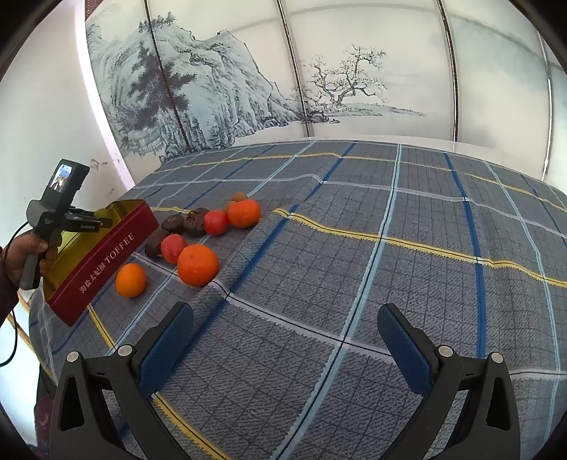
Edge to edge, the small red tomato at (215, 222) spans 3.0 cm.
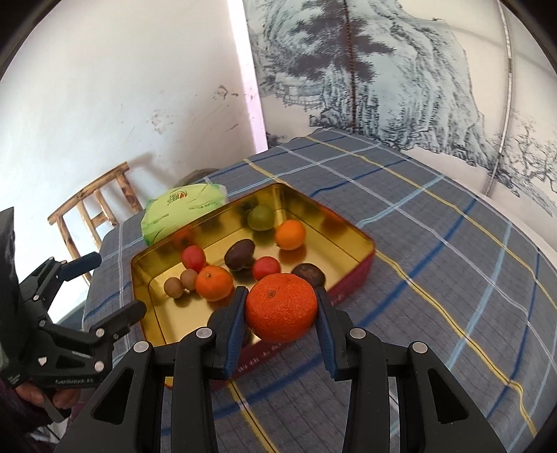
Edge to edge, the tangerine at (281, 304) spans 3.6 cm.
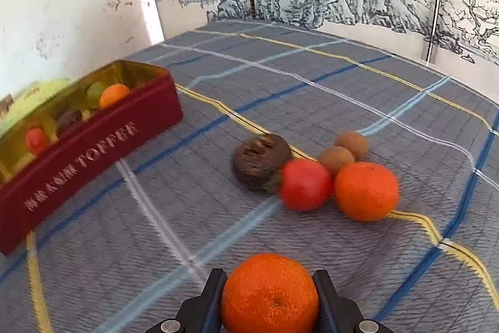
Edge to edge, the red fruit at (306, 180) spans 2.8 cm.
